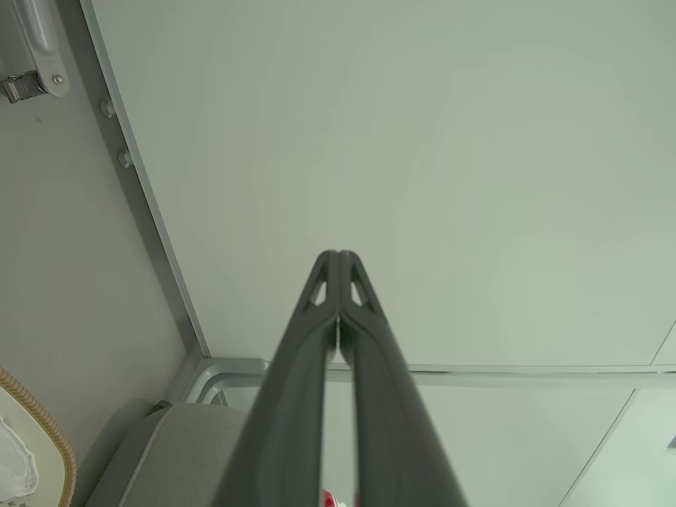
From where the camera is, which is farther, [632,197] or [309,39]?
[632,197]

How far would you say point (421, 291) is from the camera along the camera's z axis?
0.72m

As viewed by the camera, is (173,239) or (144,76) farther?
(173,239)

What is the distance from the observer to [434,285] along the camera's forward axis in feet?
2.34

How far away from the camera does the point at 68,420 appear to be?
0.52 m

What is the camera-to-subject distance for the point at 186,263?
2.362ft

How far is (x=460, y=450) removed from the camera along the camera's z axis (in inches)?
39.42

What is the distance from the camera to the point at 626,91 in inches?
18.61

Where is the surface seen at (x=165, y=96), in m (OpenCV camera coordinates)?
(-0.275, -0.250, 0.528)

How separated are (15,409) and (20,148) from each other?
0.34 m

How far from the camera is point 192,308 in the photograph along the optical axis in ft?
2.60

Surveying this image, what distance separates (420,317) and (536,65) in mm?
505

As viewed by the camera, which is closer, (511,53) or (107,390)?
(511,53)

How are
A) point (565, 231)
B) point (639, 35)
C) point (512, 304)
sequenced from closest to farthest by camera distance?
point (639, 35) < point (565, 231) < point (512, 304)

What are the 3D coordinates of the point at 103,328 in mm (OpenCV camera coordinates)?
(-420, 135, 600)

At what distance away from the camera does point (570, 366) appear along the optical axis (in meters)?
0.81

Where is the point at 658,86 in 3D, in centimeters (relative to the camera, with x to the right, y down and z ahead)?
(44.7, -23.3, 46.5)

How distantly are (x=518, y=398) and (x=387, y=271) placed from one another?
1.638ft

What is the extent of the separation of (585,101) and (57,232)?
0.81m

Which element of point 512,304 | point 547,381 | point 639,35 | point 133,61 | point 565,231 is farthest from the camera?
point 547,381

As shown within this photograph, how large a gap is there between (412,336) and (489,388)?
24.1cm

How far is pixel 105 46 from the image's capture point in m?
0.49

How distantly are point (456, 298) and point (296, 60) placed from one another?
538 mm
